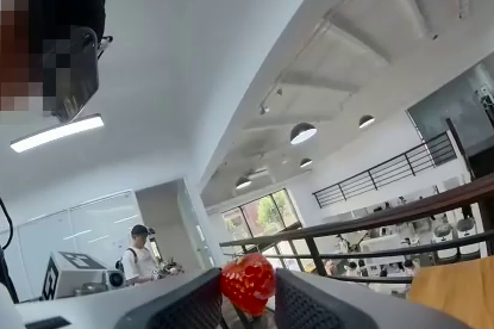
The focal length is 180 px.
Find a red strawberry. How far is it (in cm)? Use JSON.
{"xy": [249, 280], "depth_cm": 7.7}
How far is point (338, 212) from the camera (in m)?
4.675
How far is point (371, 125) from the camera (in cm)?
345.5
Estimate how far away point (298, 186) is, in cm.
520.2
